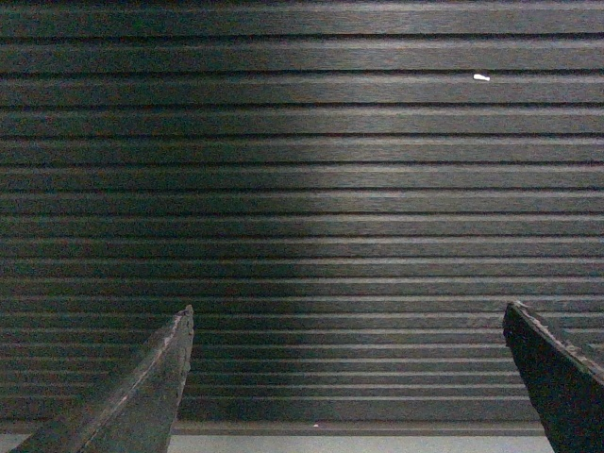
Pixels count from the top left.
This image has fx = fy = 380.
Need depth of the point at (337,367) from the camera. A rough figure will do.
The image puts the point at (337,367) at a depth of 41 centimeters.
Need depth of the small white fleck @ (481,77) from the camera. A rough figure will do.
The image puts the small white fleck @ (481,77) at a depth of 27 centimeters.
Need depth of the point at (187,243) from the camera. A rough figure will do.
The image puts the point at (187,243) at a depth of 34 centimeters.
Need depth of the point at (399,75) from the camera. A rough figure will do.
The image puts the point at (399,75) at a depth of 27 centimeters.
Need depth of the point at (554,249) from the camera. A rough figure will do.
The image puts the point at (554,249) at a depth of 34 centimeters.
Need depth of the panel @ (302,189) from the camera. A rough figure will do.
The image puts the panel @ (302,189) at a depth of 31 centimeters.
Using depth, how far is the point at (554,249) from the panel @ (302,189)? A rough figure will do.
A string stretched from the point at (554,249) to the panel @ (302,189) would measure 23 centimeters.
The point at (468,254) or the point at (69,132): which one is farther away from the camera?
Out of the point at (468,254) and the point at (69,132), the one further from the camera is the point at (468,254).
